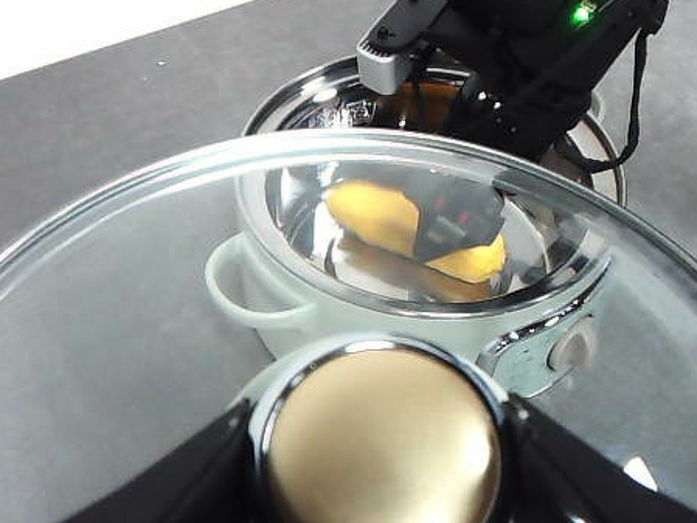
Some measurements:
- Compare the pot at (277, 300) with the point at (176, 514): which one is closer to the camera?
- The point at (176, 514)
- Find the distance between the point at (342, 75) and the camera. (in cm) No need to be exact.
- 49 cm
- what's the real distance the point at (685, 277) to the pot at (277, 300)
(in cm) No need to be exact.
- 19 cm
